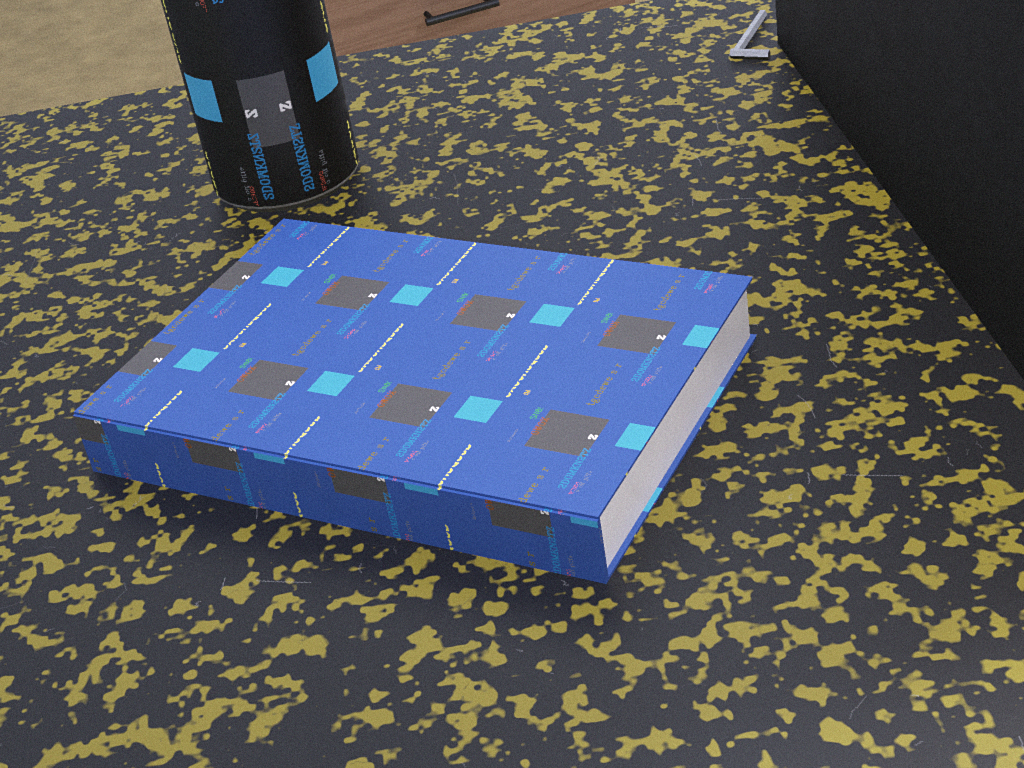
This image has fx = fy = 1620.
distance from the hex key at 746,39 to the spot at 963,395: 11.7 inches
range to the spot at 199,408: 21.4 inches
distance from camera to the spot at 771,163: 26.7 inches
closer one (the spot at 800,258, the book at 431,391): The book at 431,391
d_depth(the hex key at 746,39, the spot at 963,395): 9.6 inches
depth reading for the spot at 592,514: 18.5 inches
